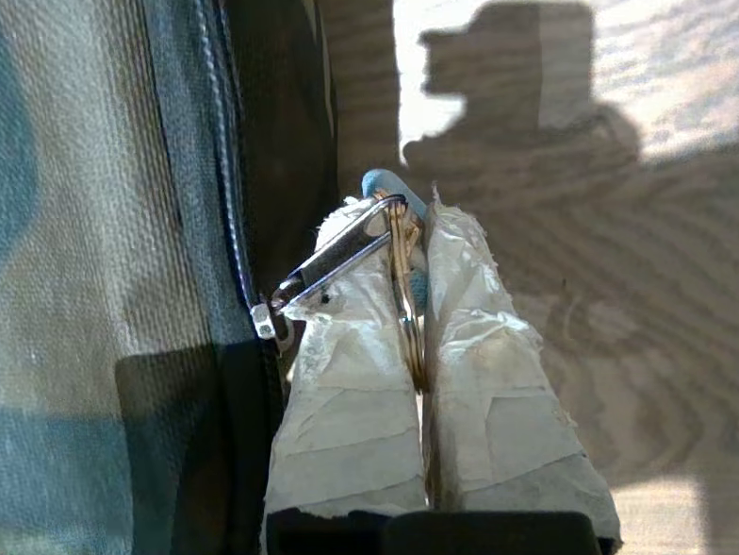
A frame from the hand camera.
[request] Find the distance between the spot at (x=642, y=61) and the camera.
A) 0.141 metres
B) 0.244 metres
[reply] B)
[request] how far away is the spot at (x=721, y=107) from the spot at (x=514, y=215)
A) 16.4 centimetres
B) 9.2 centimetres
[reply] B)
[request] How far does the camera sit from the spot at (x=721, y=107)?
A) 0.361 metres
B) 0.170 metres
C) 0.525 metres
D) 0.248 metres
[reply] D)
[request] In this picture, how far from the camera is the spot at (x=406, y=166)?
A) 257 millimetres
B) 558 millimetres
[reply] A)
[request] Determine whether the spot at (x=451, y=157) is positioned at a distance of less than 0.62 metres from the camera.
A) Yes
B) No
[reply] A)
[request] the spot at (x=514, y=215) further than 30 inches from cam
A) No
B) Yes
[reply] A)
